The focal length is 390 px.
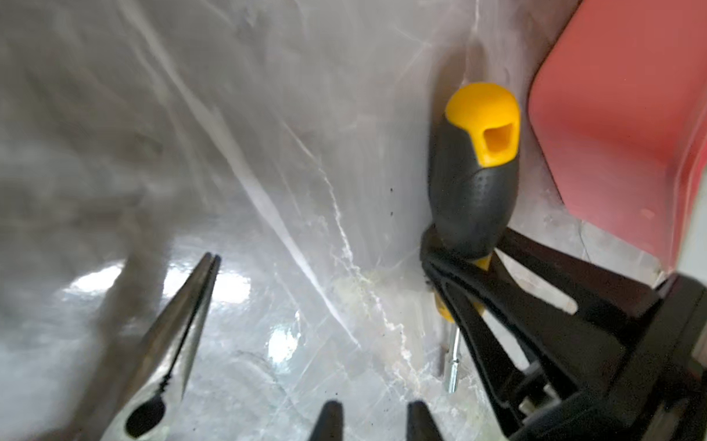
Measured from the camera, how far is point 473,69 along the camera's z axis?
6.02 inches

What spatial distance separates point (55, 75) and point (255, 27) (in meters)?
0.043

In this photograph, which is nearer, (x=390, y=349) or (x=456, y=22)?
(x=456, y=22)

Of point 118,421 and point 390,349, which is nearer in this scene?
point 118,421

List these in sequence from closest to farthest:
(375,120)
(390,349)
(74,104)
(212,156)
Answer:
(74,104)
(212,156)
(375,120)
(390,349)

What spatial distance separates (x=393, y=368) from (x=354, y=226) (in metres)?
0.097

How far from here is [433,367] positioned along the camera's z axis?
240 millimetres

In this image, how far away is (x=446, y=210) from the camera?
150mm

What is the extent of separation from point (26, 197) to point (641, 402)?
16.7 cm

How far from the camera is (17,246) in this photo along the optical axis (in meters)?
0.087

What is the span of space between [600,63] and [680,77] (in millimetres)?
30

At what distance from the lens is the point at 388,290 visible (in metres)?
0.178

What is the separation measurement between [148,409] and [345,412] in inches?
4.53

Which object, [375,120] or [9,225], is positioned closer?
[9,225]

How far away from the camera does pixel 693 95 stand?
144 mm

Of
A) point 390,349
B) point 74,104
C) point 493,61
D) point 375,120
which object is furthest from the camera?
point 390,349

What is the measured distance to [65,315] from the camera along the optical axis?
0.099 metres

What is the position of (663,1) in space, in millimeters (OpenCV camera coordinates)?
(131, -87, 155)

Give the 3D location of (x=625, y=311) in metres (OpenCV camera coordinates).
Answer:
(0.096, 0.030, 0.133)

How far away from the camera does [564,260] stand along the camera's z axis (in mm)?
153

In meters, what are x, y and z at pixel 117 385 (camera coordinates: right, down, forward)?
(-0.057, 0.037, 0.099)

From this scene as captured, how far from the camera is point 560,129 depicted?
0.588ft

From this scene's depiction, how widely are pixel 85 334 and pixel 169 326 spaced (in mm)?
25
